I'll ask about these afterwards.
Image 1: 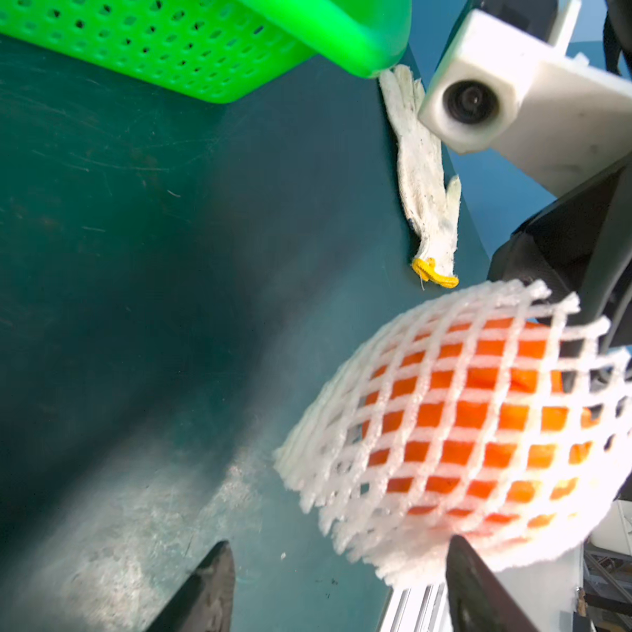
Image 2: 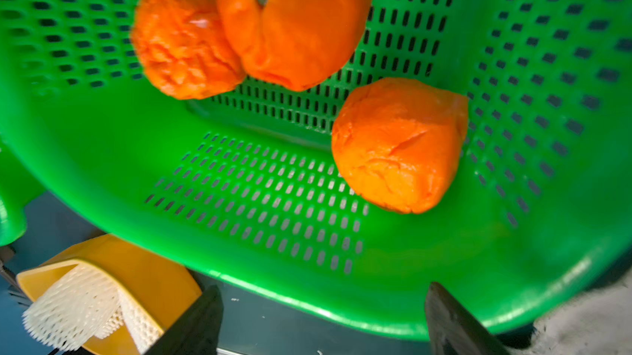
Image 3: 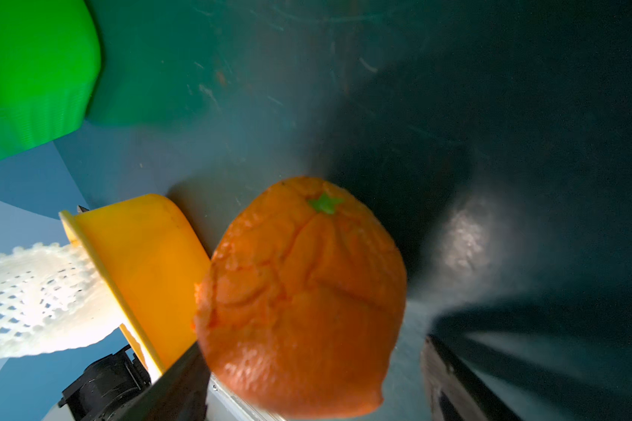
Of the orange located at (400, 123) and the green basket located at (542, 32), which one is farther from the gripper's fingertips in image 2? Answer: the green basket
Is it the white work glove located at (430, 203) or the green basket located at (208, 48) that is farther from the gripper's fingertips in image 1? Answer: the white work glove
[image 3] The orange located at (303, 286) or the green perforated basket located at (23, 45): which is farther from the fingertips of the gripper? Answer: the green perforated basket
